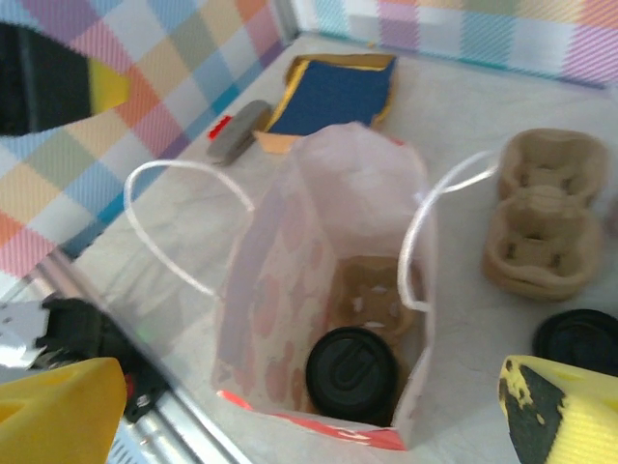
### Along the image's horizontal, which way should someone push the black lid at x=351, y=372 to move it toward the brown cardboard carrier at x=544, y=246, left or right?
Right

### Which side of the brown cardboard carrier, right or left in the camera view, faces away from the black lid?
Right

